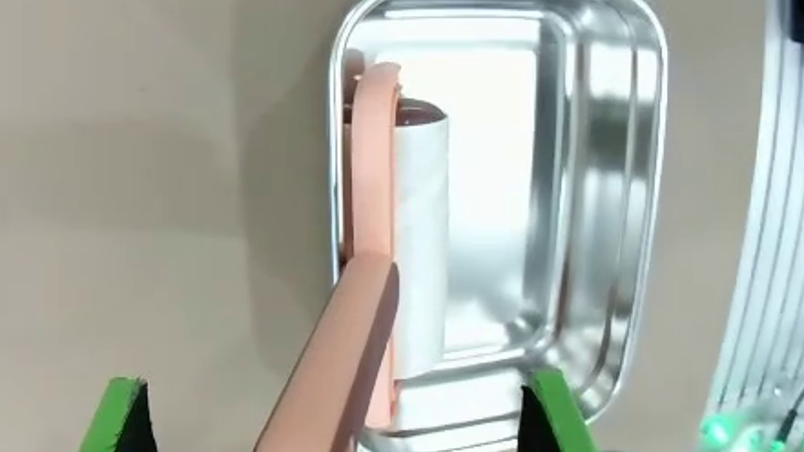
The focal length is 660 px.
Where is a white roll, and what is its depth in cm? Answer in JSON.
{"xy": [423, 124], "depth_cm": 21.9}
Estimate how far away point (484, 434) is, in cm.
25.9
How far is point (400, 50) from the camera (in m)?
0.255
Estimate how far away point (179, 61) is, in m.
0.243
